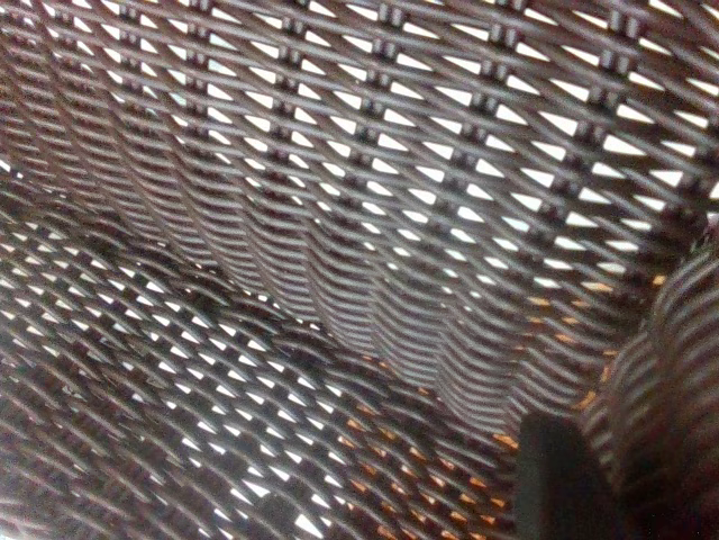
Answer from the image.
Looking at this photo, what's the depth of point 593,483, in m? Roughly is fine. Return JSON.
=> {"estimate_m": 0.10}
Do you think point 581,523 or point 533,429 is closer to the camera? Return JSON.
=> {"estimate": "point 581,523"}
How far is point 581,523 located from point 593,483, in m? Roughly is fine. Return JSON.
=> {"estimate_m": 0.01}
